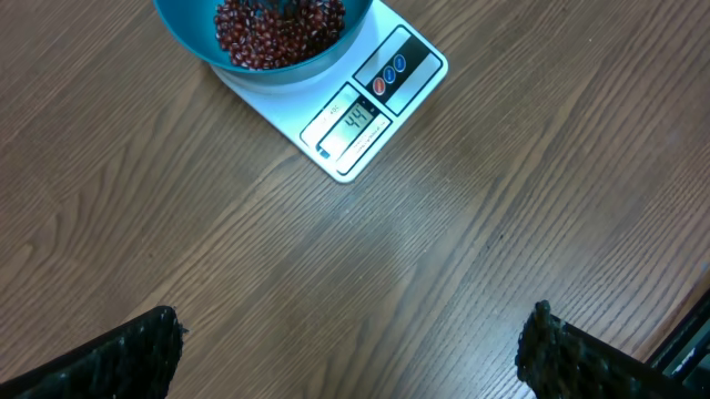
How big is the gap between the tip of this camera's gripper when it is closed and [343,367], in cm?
25.4

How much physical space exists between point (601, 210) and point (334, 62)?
0.276m

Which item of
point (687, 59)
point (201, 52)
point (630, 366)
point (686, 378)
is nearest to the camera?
point (630, 366)

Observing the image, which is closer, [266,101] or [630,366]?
[630,366]

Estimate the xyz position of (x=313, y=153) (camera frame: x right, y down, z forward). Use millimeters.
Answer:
(-39, -42, 322)

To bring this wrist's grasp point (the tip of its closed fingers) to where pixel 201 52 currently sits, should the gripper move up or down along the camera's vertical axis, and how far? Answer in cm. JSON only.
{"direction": "up", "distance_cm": 14.6}

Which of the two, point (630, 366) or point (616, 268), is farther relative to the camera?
point (616, 268)

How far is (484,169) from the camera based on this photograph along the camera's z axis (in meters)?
0.336

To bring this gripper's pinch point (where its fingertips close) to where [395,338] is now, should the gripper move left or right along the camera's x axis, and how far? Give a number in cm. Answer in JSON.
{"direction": "right", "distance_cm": 3.6}

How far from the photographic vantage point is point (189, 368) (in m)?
0.325

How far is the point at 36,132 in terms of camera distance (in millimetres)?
351

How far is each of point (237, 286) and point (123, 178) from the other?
15.3 centimetres

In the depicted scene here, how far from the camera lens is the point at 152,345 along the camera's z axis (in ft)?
0.271

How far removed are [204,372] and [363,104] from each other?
0.282 m

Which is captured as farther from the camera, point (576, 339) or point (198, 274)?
point (198, 274)

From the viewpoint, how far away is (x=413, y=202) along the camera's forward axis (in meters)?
0.334

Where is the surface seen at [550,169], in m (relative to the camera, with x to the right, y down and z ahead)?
(0.181, -0.030, 0.334)

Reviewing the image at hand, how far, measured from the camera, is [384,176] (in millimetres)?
337

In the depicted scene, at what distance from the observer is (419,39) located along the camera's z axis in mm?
329

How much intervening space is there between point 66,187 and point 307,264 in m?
0.247

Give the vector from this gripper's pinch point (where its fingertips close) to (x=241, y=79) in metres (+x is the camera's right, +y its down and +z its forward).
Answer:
(-0.089, -0.129, 0.185)

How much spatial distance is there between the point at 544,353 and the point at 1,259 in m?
0.460

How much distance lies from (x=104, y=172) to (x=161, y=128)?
6.9 cm

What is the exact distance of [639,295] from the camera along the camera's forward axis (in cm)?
32.1

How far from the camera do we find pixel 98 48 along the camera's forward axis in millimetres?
359

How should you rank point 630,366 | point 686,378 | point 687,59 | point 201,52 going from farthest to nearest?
1. point 687,59
2. point 686,378
3. point 201,52
4. point 630,366

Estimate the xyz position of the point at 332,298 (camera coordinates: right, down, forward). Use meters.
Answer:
(-0.022, 0.089, 0.328)
